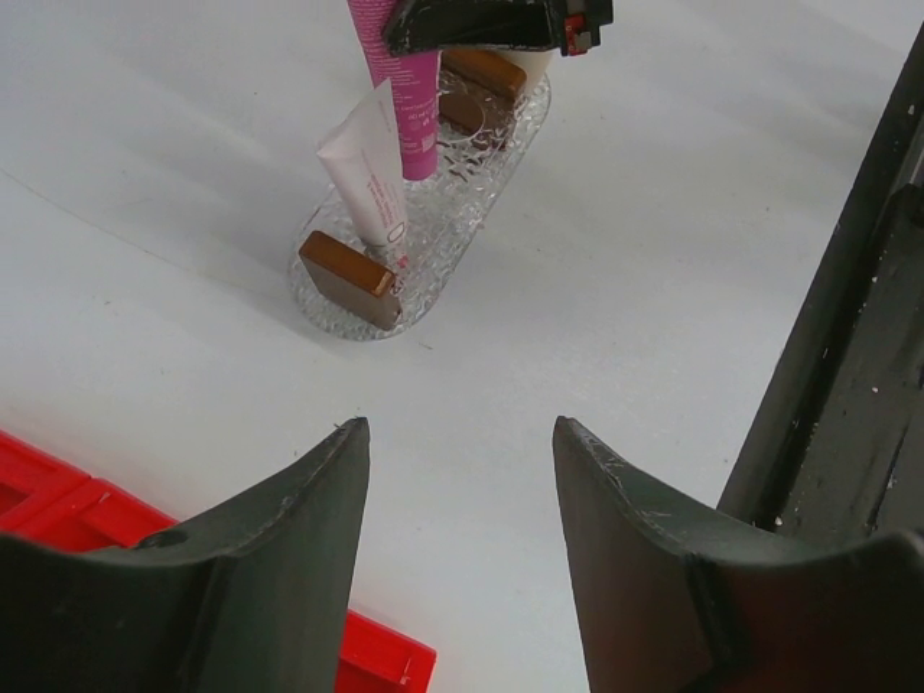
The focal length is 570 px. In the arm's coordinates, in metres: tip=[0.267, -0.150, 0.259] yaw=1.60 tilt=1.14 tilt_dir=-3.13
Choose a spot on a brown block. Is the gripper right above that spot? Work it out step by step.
Brown block: pixel (351, 280)
Going straight down, the gripper lands at: (451, 468)
Error right in the image ≈ -0.061 m
Error up in the image ≈ 0.107 m
Image right, in the arm's axes = (cos(yaw), sin(yaw)) = (cos(1.60), sin(1.60)) = (-0.029, 1.000)
Image up, in the arm's axes = (-sin(yaw), cos(yaw)) = (-1.000, -0.029)
Move = error right × image right + error up × image up = -0.061 × (-0.029, 1.000) + 0.107 × (-1.000, -0.029) = (-0.105, -0.064) m
Target = tip + move = (0.267, -0.150) + (-0.105, -0.064) = (0.162, -0.214) m
Length of the move = √((-0.105)² + (-0.064)²) = 0.123 m
Lined up (within 0.02 m)? 0.123 ≥ 0.02, so no
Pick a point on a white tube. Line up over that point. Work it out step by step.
White tube: pixel (361, 152)
Going straight down, the gripper lands at: (451, 468)
Error right in the image ≈ -0.046 m
Error up in the image ≈ 0.144 m
Image right, in the arm's axes = (cos(yaw), sin(yaw)) = (cos(1.60), sin(1.60)) = (-0.029, 1.000)
Image up, in the arm's axes = (-sin(yaw), cos(yaw)) = (-1.000, -0.029)
Move = error right × image right + error up × image up = -0.046 × (-0.029, 1.000) + 0.144 × (-1.000, -0.029) = (-0.143, -0.050) m
Target = tip + move = (0.267, -0.150) + (-0.143, -0.050) = (0.124, -0.200) m
Length of the move = √((-0.143)² + (-0.050)²) = 0.151 m
Lined up before moving (within 0.02 m)? 0.151 ≥ 0.02, so no
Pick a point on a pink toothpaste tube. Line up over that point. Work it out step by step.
Pink toothpaste tube: pixel (415, 72)
Going straight down, the gripper lands at: (451, 468)
Error right in the image ≈ -0.021 m
Error up in the image ≈ 0.187 m
Image right, in the arm's axes = (cos(yaw), sin(yaw)) = (cos(1.60), sin(1.60)) = (-0.029, 1.000)
Image up, in the arm's axes = (-sin(yaw), cos(yaw)) = (-1.000, -0.029)
Move = error right × image right + error up × image up = -0.021 × (-0.029, 1.000) + 0.187 × (-1.000, -0.029) = (-0.186, -0.026) m
Target = tip + move = (0.267, -0.150) + (-0.186, -0.026) = (0.081, -0.176) m
Length of the move = √((-0.186)² + (-0.026)²) = 0.188 m
Lined up before moving (within 0.02 m)? 0.188 ≥ 0.02, so no
